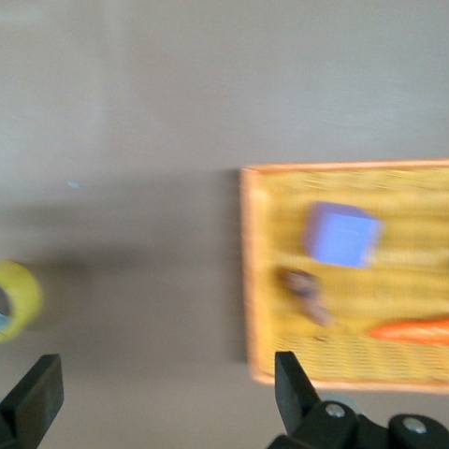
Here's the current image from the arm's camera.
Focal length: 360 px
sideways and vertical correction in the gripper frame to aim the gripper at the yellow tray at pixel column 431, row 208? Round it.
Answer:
right 32 centimeters and up 5 centimeters
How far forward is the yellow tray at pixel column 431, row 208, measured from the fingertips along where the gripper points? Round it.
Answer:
30 centimeters
